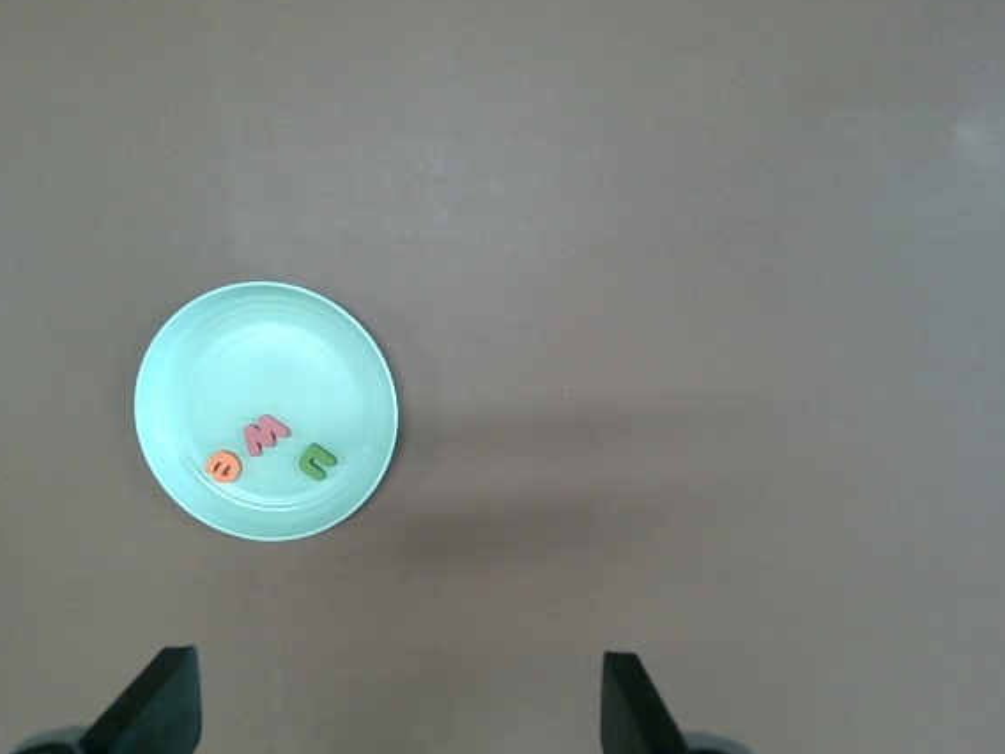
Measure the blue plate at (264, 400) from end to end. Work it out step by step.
Actual size ≈ 19.7 cm
Endpoints: (135, 411), (397, 411)
Apparent size = 397 - 135 = 262 px
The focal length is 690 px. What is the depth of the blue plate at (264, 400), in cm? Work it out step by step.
Distance from the camera = focal length · actual size / apparent size = 690 · 19.7 / 262 = 51.9 cm
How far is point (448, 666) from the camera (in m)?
0.574
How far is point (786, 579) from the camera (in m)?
0.560
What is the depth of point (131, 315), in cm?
52.7
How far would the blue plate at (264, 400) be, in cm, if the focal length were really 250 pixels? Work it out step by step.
Distance from the camera = focal length · actual size / apparent size = 250 · 19.7 / 262 = 18.8 cm
